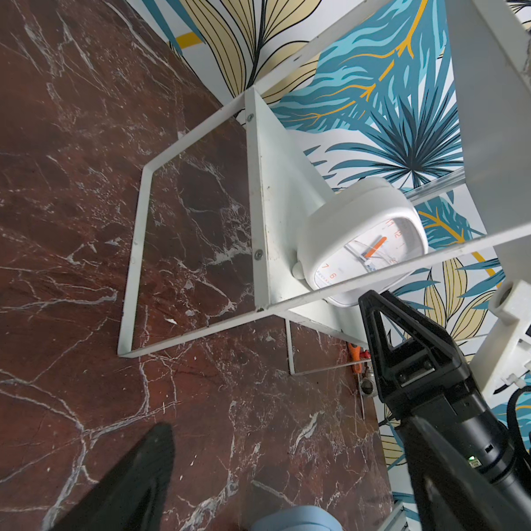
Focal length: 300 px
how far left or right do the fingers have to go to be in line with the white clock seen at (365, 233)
right by 5.4 centimetres
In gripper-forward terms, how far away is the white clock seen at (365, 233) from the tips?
approximately 13.4 centimetres
